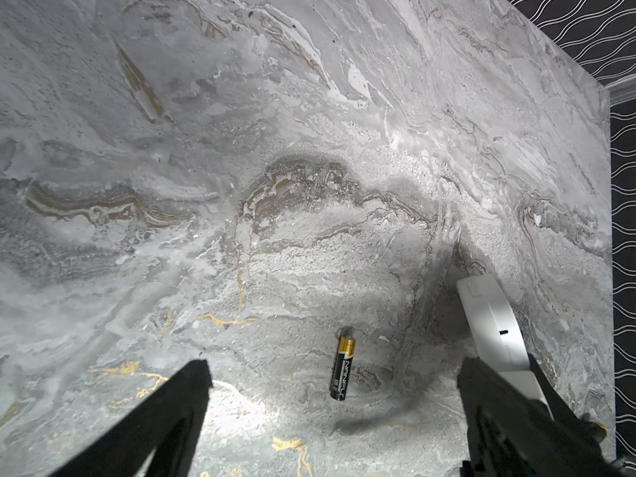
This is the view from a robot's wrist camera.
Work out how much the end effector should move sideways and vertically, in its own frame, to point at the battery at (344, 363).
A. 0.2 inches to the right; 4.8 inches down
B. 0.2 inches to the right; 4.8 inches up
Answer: A
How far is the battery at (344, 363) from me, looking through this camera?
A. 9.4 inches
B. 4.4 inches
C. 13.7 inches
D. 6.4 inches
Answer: A
